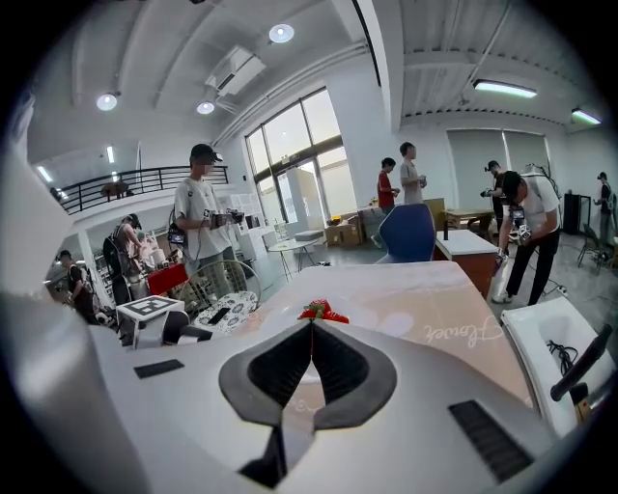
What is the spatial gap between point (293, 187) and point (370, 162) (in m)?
1.91

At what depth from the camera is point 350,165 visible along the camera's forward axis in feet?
10.71

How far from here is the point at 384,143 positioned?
269.7cm

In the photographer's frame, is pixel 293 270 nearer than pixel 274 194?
Yes

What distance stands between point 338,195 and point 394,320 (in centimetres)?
404.2

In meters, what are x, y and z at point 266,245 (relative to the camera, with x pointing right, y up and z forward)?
(-1.341, 0.058, 4.297)

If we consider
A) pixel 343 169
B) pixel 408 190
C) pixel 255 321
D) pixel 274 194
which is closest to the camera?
pixel 255 321

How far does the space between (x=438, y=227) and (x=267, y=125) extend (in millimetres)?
5963

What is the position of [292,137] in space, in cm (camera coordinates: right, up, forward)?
(-60.3, 345.7, 391.9)

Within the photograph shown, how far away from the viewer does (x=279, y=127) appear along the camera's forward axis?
397.7 centimetres

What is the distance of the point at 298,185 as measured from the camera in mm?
3058

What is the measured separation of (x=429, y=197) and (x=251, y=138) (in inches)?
238.98

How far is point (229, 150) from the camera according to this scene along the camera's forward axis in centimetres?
478.6

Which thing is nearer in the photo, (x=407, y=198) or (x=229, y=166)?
(x=407, y=198)

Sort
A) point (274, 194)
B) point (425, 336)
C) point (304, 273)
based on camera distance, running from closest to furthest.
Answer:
1. point (425, 336)
2. point (304, 273)
3. point (274, 194)

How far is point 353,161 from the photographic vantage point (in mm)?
3187

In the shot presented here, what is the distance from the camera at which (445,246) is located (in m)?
0.94

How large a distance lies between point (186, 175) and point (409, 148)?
20.053ft

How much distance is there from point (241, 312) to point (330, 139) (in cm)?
440.1

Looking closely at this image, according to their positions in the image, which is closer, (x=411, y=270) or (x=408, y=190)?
(x=411, y=270)

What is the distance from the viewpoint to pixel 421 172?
8.340ft

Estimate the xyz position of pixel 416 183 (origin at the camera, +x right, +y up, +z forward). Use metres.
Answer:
(1.404, 0.851, 1.606)

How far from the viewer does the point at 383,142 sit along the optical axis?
8.856 ft
